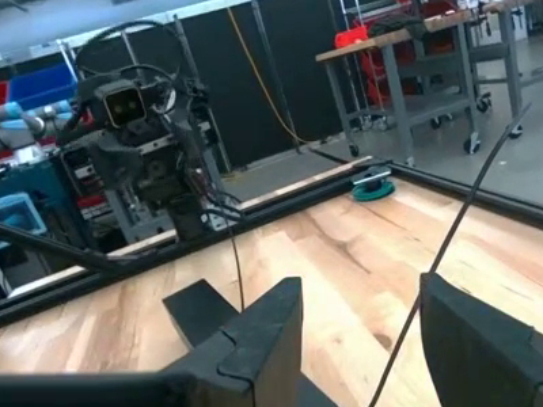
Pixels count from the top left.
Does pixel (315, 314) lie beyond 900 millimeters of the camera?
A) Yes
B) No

B

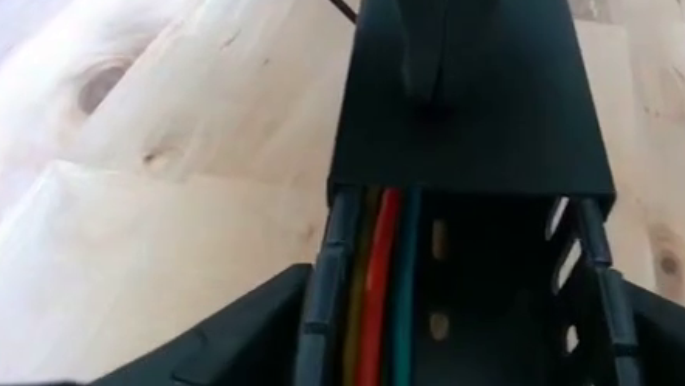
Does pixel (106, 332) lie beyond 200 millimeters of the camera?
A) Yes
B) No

B

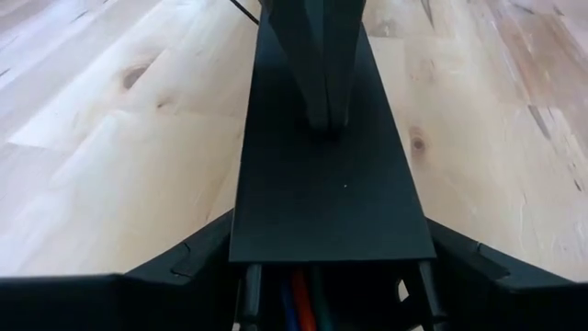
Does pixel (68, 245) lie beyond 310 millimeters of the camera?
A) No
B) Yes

A

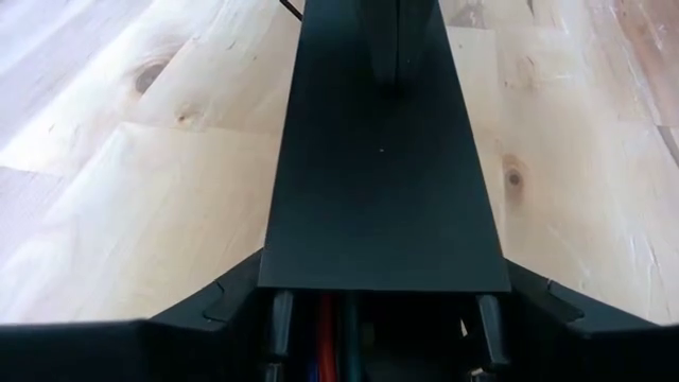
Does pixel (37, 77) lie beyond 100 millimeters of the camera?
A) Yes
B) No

A

